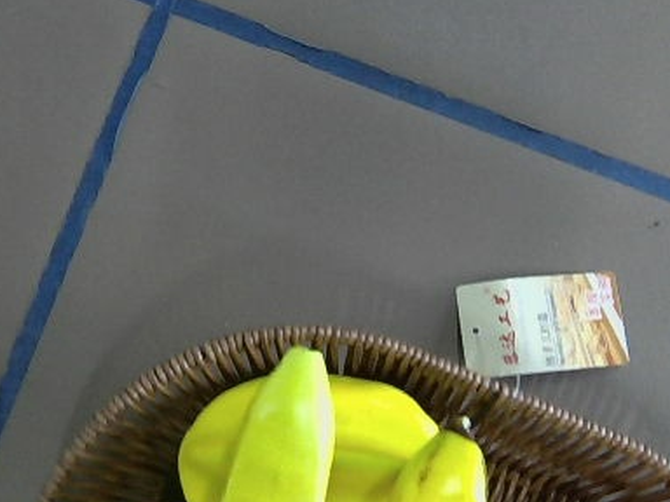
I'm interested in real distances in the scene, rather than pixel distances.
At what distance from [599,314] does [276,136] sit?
0.540 ft

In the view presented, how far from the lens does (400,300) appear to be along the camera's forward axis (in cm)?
36.3

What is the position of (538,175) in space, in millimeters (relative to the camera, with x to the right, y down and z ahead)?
(92, -34, 366)

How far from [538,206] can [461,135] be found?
4.7 centimetres

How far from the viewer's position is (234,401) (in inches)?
12.13

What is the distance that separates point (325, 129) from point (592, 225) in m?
0.128

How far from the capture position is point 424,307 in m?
0.363

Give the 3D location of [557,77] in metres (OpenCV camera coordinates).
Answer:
(0.100, -0.078, 0.368)

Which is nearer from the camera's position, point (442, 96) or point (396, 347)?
point (396, 347)

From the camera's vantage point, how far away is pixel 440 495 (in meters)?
0.260

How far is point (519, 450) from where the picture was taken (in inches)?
13.38

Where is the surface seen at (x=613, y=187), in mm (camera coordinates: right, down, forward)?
(126, -29, 367)

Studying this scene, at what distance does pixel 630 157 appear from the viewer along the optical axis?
367 mm

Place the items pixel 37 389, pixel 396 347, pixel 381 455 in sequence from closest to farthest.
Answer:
pixel 381 455 < pixel 396 347 < pixel 37 389

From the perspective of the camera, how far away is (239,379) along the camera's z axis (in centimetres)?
33.0

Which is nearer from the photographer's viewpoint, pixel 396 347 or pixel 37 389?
pixel 396 347

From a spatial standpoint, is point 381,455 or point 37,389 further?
point 37,389

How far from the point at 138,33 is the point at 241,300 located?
0.129 m

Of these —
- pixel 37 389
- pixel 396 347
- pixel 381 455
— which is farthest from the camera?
pixel 37 389

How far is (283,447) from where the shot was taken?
10.00 inches

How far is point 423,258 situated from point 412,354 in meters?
0.061

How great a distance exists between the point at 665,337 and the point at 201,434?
0.692 feet

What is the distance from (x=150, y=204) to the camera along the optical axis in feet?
1.187
